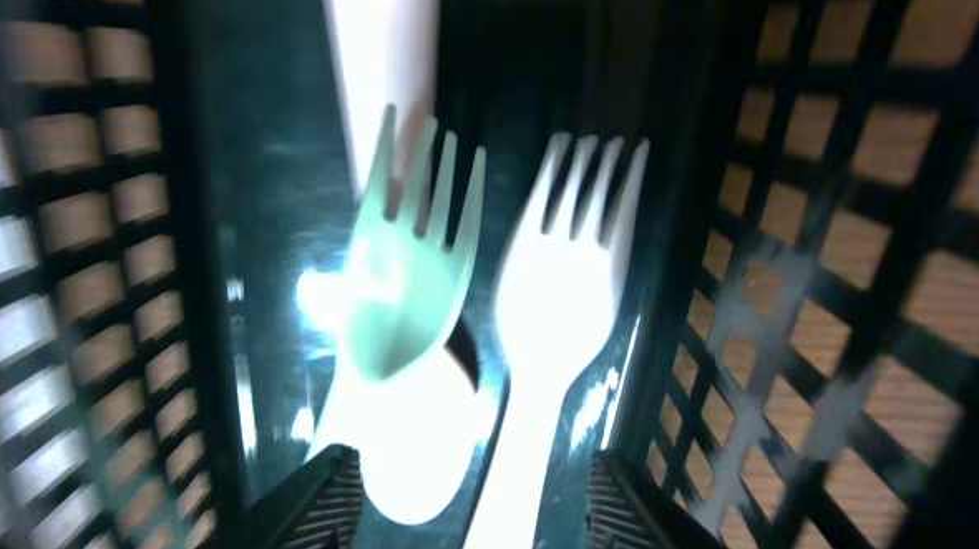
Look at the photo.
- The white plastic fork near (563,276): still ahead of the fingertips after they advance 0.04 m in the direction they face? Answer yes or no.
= no
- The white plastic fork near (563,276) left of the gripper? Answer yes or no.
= no
